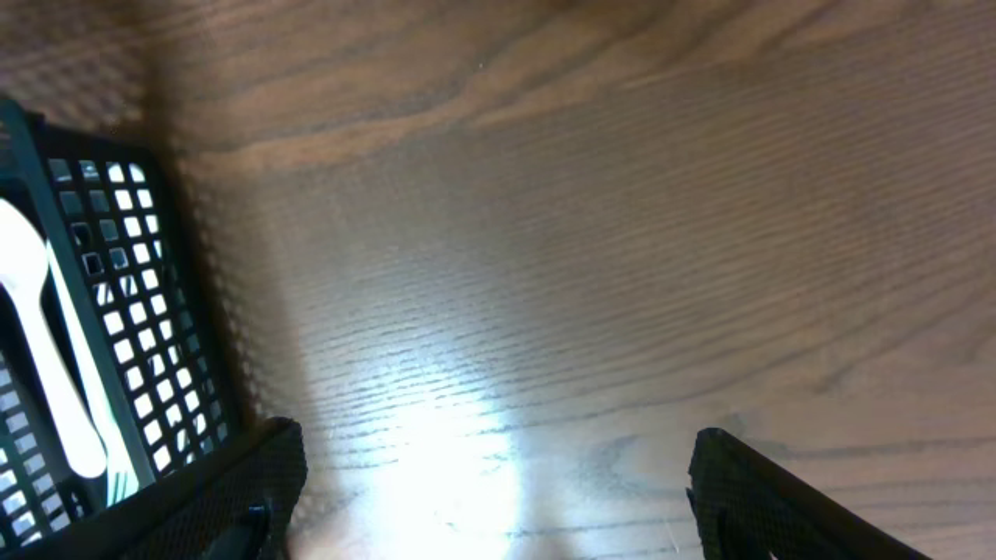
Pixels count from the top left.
the black basket at (81, 179) or the white utensil handle at (78, 436) nearest fingertips: black basket
